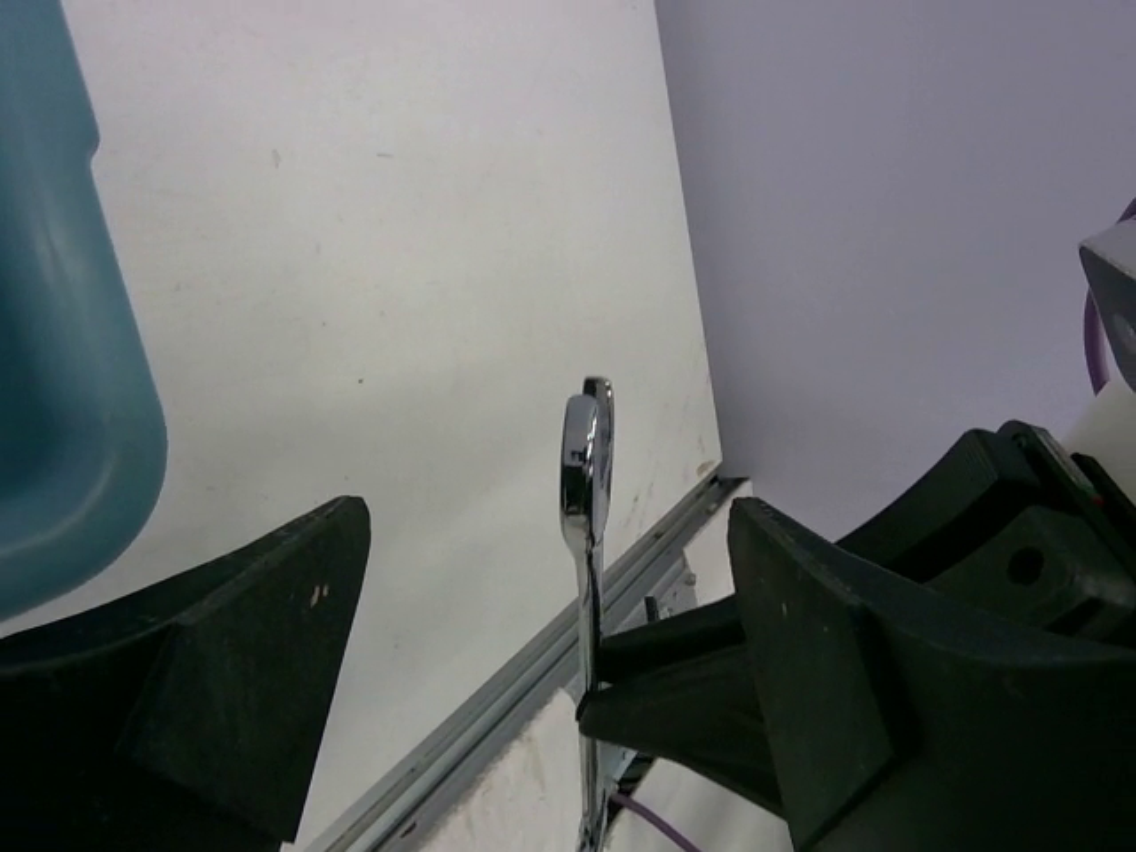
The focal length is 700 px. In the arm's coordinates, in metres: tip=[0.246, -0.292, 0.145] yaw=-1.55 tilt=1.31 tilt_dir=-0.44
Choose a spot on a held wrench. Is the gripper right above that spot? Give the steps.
Held wrench: at (583, 465)
Spot straight below the gripper: (545, 511)
Offset right in the image ≈ 0.000 m
Offset up in the image ≈ 0.009 m
Image right, in the arm's axes = (cos(yaw), sin(yaw)) = (cos(-1.55), sin(-1.55)) = (0.021, -1.000)
Image up, in the arm's axes = (-sin(yaw), cos(yaw)) = (1.000, 0.021)
Move = offset right × image right + offset up × image up = 0.000 × (0.021, -1.000) + 0.009 × (1.000, 0.021) = (0.009, 0.000) m
Goal = tip + move = (0.246, -0.292) + (0.009, 0.000) = (0.255, -0.292) m
Distance to move = √(0.009² + 0.000²) = 0.009 m
Lined up (within 0.02 m)? 0.009 < 0.02, so yes
